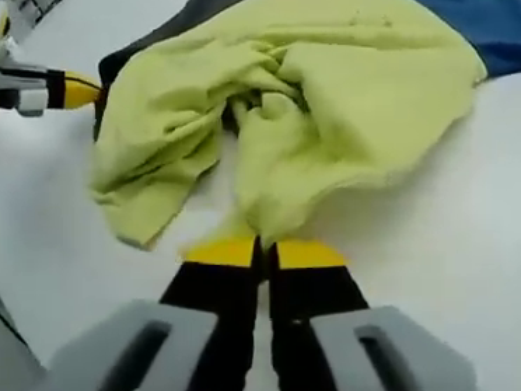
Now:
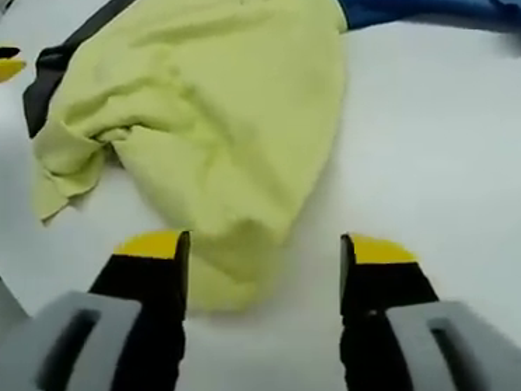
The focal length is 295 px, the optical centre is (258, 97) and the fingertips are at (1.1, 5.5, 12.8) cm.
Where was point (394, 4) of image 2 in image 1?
out of view
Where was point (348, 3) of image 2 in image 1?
[482, 49]
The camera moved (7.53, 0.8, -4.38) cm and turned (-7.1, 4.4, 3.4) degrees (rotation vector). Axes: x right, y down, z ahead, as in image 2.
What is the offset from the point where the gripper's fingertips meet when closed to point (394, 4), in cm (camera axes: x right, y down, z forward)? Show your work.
Same point in image 1: out of view, so can't triangulate
Depth ≈ 19.8 cm
Right of the camera ≈ 10.2 cm
Down from the camera ≈ -7.0 cm
Offset = (right, down, depth) − fingertips = (10.2, -7.0, 19.8) − (1.1, 5.5, 12.8) = (9.1, -12.5, 7.0) cm
Is that point where the fingertips would close? no
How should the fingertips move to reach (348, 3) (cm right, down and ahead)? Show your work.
Same point in image 1: (482, 49)
Lens distortion: too large to triangulate
Depth ≈ 21.1 cm
Right of the camera ≈ 6.8 cm
Down from the camera ≈ -7.2 cm
Offset = (right, down, depth) − fingertips = (6.8, -7.2, 21.1) − (1.1, 5.5, 12.8) = (5.7, -12.7, 8.3) cm
Is that point where the fingertips would close? no
